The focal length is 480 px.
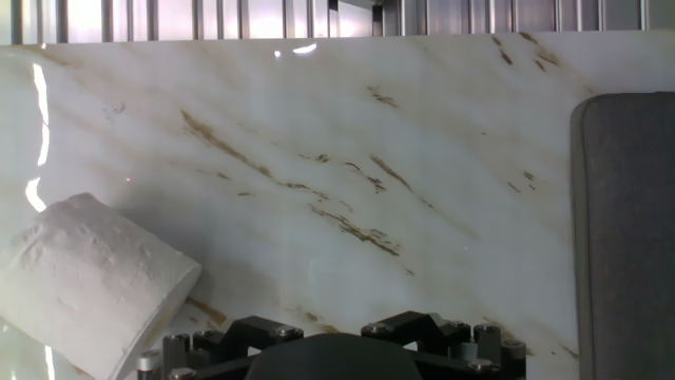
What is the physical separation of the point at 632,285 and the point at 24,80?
0.553 m

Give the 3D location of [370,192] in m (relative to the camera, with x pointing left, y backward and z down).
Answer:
(-0.027, -0.426, 0.006)

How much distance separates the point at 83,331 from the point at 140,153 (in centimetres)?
16.2

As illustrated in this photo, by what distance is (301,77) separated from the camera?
42.5cm

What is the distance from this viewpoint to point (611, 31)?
0.431 m

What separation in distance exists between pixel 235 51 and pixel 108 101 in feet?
0.395

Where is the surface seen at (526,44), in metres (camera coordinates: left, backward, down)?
(-0.167, -0.429, -0.126)

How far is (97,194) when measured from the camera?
42.1 cm

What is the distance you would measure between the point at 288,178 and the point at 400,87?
130mm

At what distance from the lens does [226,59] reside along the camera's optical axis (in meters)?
0.424

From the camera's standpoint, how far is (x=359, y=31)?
0.428 meters

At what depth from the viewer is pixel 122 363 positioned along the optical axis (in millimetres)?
322

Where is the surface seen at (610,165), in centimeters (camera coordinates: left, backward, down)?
(-22.8, -40.5, -1.8)

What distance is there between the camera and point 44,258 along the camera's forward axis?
1.053ft

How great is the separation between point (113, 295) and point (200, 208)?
0.382ft

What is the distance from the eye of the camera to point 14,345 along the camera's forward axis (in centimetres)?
41.8

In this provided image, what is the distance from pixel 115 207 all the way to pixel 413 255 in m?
0.267

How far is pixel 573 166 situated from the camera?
42.6 cm
